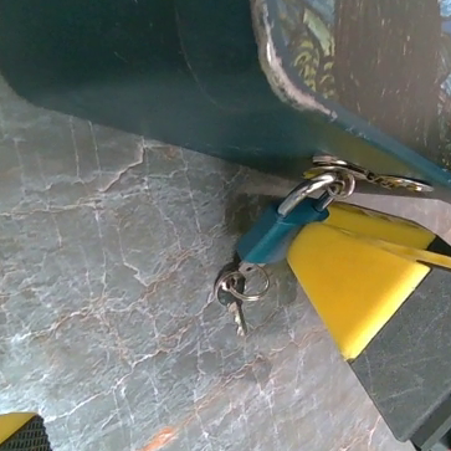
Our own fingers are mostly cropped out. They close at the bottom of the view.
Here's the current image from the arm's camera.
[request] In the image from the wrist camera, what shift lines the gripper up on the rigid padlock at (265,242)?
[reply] 0.2 centimetres to the right, 0.5 centimetres up
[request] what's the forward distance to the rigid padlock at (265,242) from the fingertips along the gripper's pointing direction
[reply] 8.0 centimetres
